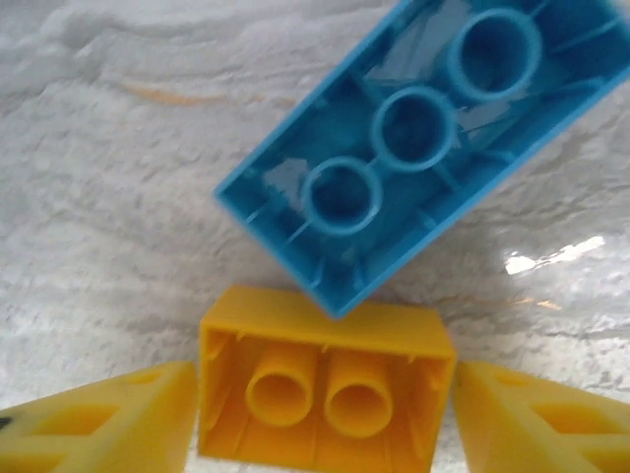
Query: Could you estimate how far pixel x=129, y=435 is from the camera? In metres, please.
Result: 0.061 m
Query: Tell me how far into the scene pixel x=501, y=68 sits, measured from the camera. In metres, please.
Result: 0.066 m
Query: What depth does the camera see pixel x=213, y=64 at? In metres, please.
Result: 0.082 m
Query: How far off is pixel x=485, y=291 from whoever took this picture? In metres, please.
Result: 0.090 m
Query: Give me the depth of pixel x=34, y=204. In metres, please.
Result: 0.093 m
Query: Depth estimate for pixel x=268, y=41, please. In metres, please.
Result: 0.081 m
